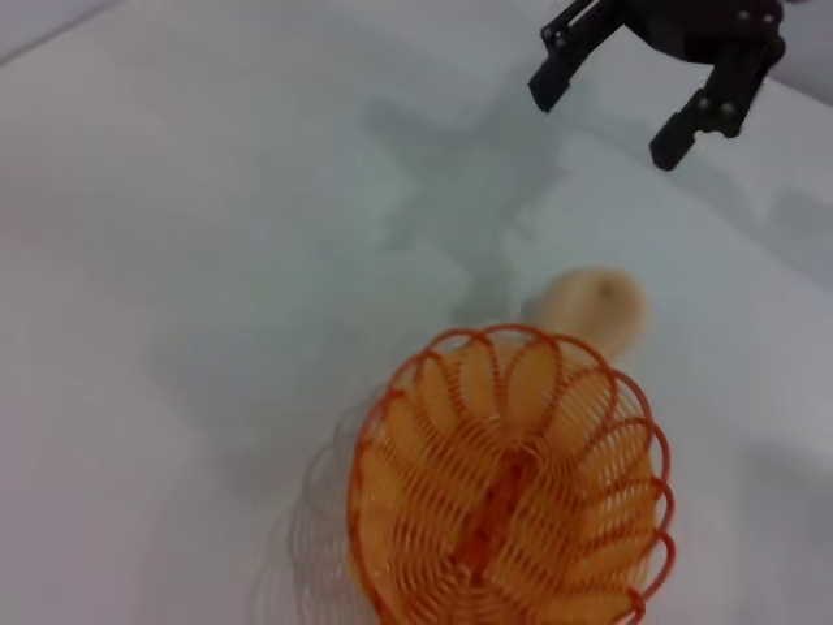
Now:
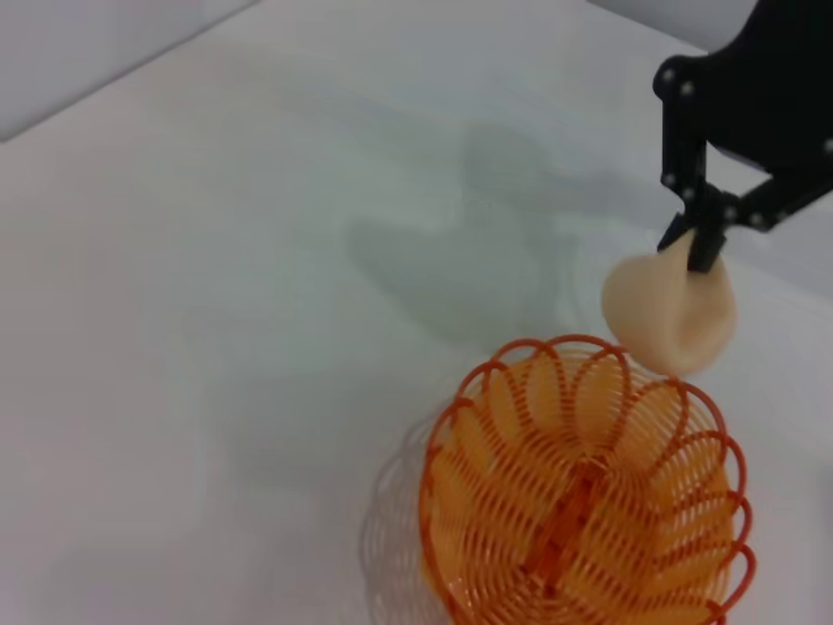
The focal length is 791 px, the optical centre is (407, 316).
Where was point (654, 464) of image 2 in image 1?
[582, 449]
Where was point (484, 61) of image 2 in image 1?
[428, 33]
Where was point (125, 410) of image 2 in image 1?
[45, 401]
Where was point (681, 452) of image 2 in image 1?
[608, 438]
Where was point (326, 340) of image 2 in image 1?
[258, 325]
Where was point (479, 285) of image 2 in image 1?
[417, 268]
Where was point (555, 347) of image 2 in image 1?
[489, 335]
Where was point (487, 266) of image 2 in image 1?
[425, 248]
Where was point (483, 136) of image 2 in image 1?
[424, 111]
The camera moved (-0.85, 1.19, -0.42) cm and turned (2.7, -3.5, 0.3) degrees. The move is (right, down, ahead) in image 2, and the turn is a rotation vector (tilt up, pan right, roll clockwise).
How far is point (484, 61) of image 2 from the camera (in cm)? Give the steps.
Match in image 1: (428, 33)
Lens distortion: small
With the camera's turn undone = (428, 33) rotated by (-2.7, 3.5, -0.3) degrees = (474, 73)
Parallax in y = 73 - 61 = 12 px
Pixels from centre = 73 - 316 = -243 px
Depth = (focal length * move down - pixels from centre * move ahead) / parallax = (791 * 1.19 - (-243) * (-0.42)) / 12 = (941.29 - 102.06) / 12 = 839.23 / 12 = 69.9 cm
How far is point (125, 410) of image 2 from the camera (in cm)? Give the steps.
Match in image 1: (45, 401)
Lens distortion: small
With the camera's turn undone = (45, 401) rotated by (-2.7, 3.5, -0.3) degrees = (100, 438)
Parallax in y = 438 - 410 = 28 px
Pixels from centre = 438 - 316 = 122 px
Depth = (focal length * move down - pixels from centre * move ahead) / parallax = (791 * 1.19 - 122 * (-0.42)) / 28 = (941.29 - (-51.24)) / 28 = 992.53 / 28 = 35.4 cm
